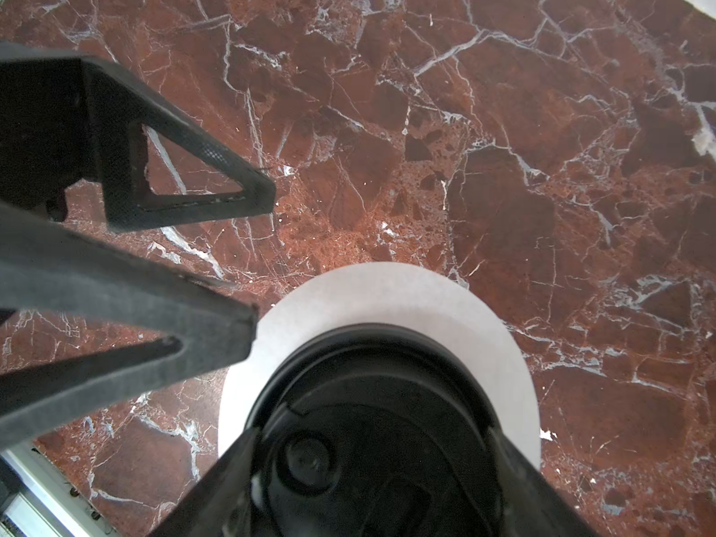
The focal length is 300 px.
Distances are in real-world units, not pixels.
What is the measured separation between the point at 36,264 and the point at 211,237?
267 mm

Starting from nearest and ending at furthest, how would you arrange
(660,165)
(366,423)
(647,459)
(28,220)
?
(28,220) → (366,423) → (647,459) → (660,165)

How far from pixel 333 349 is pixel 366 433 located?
2.6cm

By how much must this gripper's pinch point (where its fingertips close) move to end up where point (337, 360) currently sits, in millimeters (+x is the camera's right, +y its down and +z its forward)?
(-11, -25, 0)

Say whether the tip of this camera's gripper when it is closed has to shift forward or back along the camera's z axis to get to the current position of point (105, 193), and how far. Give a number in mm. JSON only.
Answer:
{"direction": "forward", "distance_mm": 47}

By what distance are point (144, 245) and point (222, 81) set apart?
17.4cm

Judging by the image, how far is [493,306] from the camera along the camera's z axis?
0.274m

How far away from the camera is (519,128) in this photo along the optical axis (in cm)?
28.6

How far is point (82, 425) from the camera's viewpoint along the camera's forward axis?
29.8 centimetres

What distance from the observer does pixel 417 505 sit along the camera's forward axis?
8.2 cm

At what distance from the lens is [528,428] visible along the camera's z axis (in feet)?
0.361

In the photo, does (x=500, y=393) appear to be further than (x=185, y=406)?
No

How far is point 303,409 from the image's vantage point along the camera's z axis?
8.5 centimetres

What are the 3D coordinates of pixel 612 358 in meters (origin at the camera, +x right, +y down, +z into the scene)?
(0.229, 0.075, 0.260)

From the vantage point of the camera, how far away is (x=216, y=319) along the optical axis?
0.236 ft

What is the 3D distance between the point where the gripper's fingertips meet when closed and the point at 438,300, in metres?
0.051

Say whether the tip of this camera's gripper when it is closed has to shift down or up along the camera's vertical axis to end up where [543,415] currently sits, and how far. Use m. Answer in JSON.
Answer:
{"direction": "down", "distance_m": 0.071}

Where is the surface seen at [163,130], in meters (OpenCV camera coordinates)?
(-0.081, -0.054, 0.131)

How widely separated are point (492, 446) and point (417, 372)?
2.7cm

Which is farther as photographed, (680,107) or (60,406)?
(680,107)

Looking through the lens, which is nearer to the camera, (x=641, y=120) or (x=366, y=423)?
(x=366, y=423)

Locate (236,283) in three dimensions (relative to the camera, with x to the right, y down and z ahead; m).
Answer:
(-0.117, 0.014, 0.297)

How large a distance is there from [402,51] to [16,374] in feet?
1.139

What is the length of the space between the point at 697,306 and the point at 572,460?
0.563 ft

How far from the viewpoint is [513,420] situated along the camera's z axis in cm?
10.9

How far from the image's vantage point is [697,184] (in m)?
0.267

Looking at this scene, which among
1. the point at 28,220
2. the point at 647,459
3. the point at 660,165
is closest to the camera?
the point at 28,220
